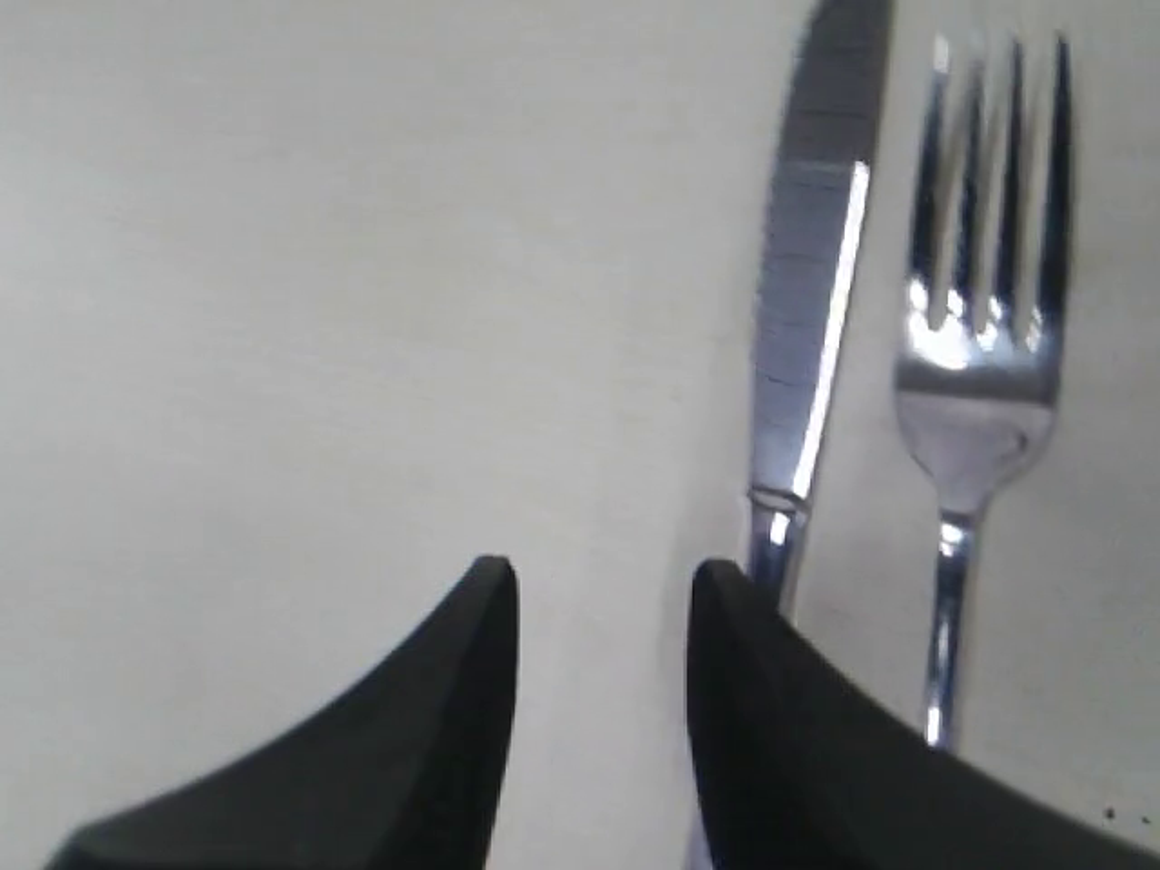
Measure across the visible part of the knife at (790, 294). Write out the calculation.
Actual size ≈ 1.7 cm
Edges: (757, 289), (848, 304)
Size in the image = √((848 - 757)² + (304 - 289)²) = 92 px
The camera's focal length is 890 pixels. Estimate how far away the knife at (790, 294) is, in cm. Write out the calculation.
Depth = focal length · actual size / size in the image = 890 · 1.7 / 92 = 16.4 cm
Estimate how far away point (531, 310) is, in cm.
19.5
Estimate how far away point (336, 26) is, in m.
0.223
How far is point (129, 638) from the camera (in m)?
0.247
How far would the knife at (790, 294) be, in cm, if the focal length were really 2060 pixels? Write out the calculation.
Depth = focal length · actual size / size in the image = 2060 · 1.7 / 92 = 38.1 cm
